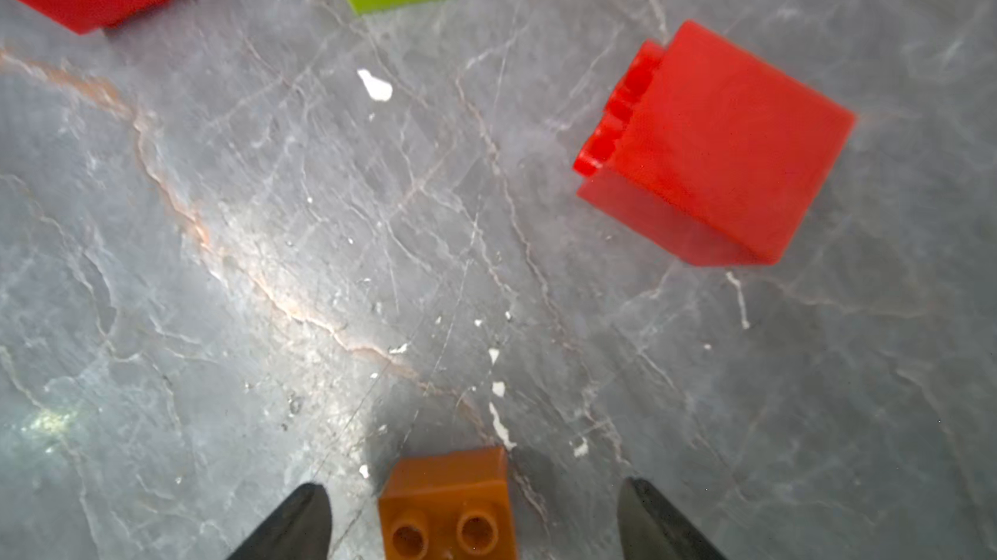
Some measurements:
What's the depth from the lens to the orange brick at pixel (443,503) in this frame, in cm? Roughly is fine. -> Roughly 9 cm from the viewpoint.
